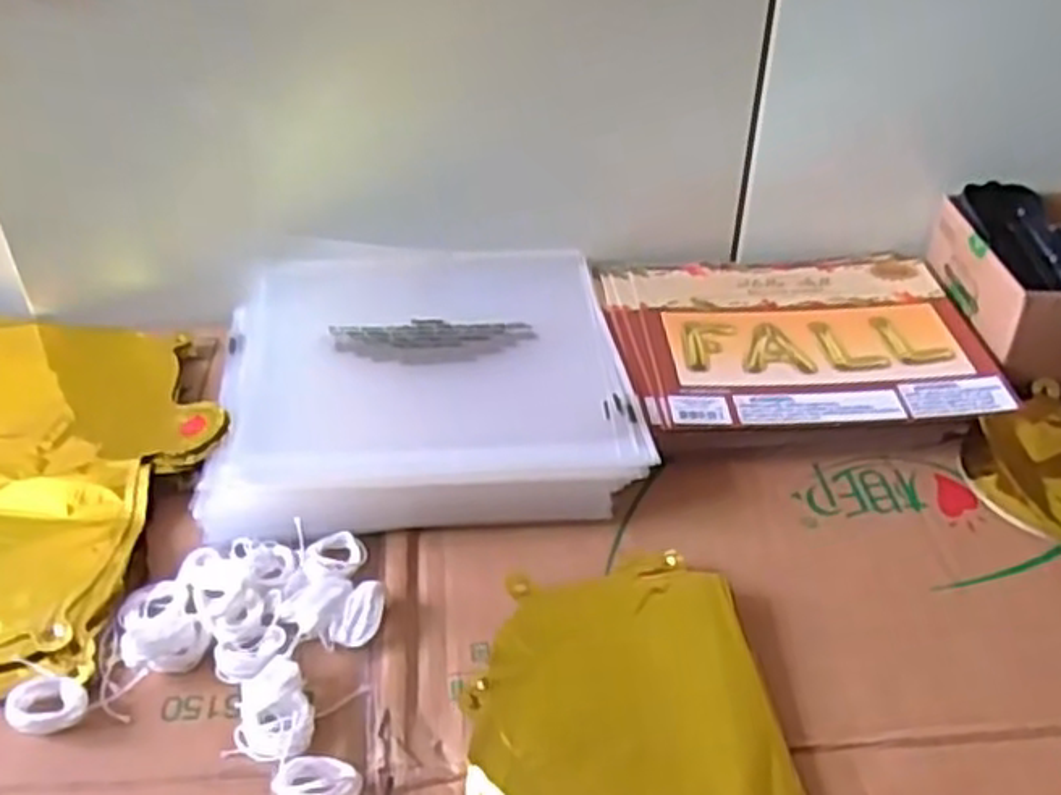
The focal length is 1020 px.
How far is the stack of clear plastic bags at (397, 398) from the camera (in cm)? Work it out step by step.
Edge pixels: (196, 486), (658, 455)
Real size ≈ 26.3 cm
Apparent size = √((658 − 196)² + (486 − 455)²) = 463 px
Depth = focal length × real size ÷ apparent size = 1020 × 26.3 ÷ 463 = 57.9 cm
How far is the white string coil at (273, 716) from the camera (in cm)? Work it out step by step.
Edge pixels: (275, 659), (275, 761)
Real size ≈ 4.2 cm
Apparent size = 761 − 659 = 102 px
Depth = focal length × real size ÷ apparent size = 1020 × 4.2 ÷ 102 = 42.0 cm
